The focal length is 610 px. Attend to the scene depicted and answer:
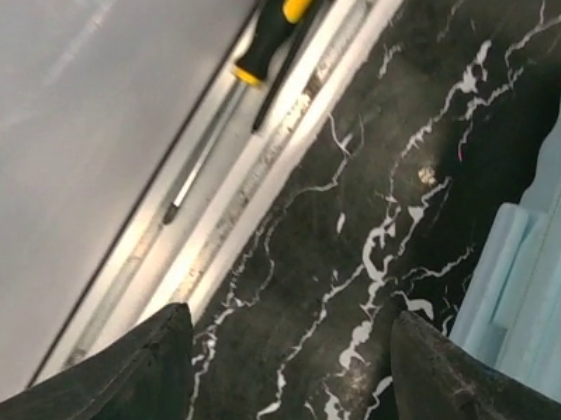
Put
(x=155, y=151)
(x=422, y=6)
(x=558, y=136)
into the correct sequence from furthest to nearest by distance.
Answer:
1. (x=155, y=151)
2. (x=422, y=6)
3. (x=558, y=136)

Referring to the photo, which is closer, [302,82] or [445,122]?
[445,122]

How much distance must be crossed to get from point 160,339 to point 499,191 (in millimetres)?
238

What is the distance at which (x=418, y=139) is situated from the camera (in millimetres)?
312

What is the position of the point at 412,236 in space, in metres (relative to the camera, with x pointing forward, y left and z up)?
(0.317, -0.069, -0.014)

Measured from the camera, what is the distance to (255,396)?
334 millimetres

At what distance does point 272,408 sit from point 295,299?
0.209 ft

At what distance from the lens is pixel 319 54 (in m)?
0.329

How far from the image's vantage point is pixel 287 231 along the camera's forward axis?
1.064 feet

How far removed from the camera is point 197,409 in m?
0.338

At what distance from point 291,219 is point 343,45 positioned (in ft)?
0.311

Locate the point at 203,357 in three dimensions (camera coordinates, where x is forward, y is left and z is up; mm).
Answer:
(335, 43, -82)

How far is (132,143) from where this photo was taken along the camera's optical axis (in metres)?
0.302

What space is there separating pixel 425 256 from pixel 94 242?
7.24 inches

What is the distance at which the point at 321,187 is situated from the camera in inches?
12.60

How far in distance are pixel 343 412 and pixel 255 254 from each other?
10.0 centimetres

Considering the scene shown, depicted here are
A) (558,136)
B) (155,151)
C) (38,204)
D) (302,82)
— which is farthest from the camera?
(155,151)

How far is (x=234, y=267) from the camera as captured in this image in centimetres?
32.9

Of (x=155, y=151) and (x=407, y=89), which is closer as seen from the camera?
(x=407, y=89)

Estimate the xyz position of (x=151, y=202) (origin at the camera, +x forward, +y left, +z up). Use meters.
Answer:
(0.382, 0.080, 0.004)

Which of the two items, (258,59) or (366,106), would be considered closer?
(366,106)

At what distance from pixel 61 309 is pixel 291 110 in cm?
18.3

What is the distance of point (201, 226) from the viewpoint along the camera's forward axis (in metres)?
0.356
